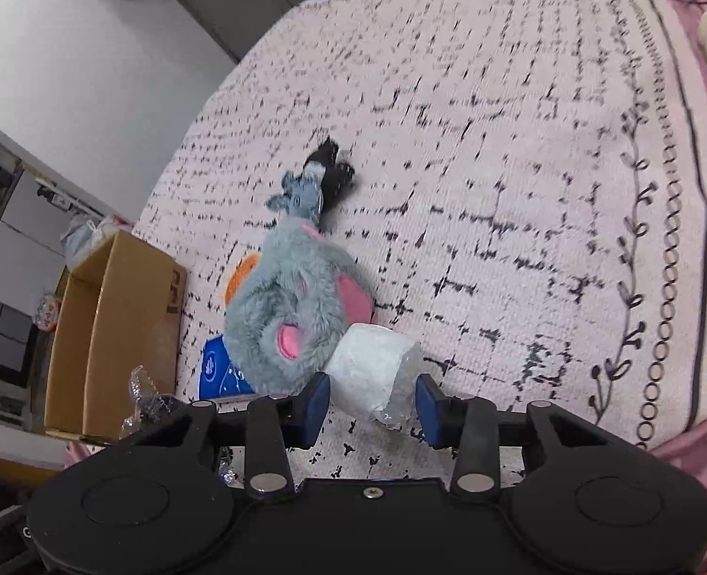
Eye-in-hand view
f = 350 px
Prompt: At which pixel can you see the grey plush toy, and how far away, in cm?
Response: (297, 310), 17.4 centimetres

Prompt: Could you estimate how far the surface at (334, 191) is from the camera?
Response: 26.0 centimetres

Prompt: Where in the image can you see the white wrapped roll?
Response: (375, 369)

